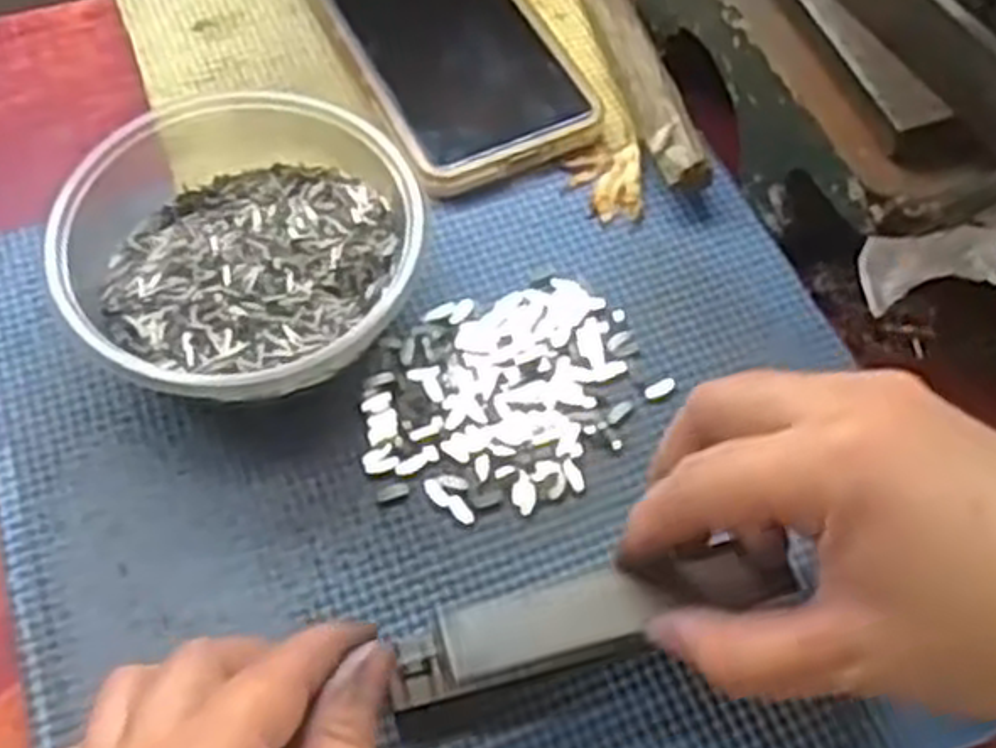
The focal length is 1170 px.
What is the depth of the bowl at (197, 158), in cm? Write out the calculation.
Endpoints: (42, 247), (424, 244)
Physical size ≈ 12.5 cm
Size in the image = √((424 - 42)² + (247 - 244)²) = 382 px
Depth = focal length × physical size / size in the image = 1170 × 12.5 / 382 = 38.3 cm
